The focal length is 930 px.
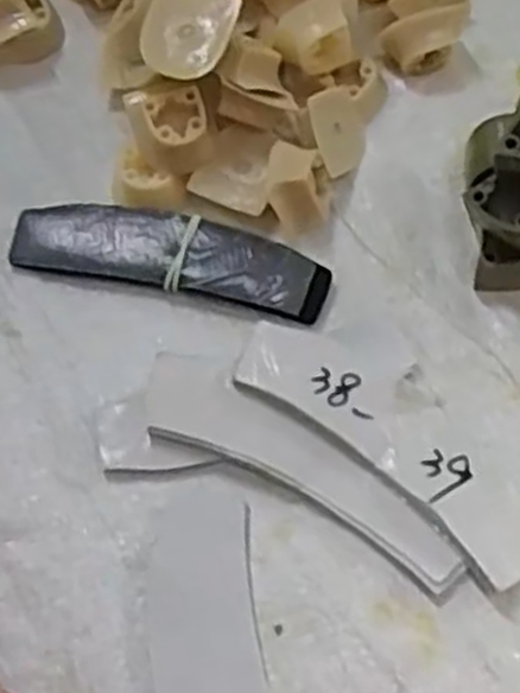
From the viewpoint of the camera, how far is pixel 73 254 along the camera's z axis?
1.526ft

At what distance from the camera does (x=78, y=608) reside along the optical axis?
1.282ft

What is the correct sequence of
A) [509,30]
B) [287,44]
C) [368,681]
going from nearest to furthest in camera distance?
[368,681], [287,44], [509,30]

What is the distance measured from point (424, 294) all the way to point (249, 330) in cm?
9.0

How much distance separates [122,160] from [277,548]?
0.689 ft

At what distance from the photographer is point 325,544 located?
40.4cm

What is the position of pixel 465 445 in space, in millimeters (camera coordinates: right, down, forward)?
(91, 44, 413)

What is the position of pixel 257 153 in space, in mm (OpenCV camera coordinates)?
(-1, -100, 479)

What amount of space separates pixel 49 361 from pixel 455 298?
198 millimetres

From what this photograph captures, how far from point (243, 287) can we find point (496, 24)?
0.796ft

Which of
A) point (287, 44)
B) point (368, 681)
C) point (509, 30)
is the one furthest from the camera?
point (509, 30)

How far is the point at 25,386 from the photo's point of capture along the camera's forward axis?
1.448 ft

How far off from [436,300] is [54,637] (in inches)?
9.03

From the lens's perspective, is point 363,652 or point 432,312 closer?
point 363,652

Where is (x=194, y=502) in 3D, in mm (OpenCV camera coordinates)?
(-29, 68, 414)

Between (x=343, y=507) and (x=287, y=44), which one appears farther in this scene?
(x=287, y=44)

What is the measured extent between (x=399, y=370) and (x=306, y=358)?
44 mm

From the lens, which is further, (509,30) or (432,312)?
(509,30)

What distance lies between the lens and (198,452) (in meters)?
0.42

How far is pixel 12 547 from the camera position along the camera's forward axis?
0.40m

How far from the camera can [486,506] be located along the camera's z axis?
40.0 cm

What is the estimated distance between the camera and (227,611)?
391 mm

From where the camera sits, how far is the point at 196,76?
44.1 centimetres
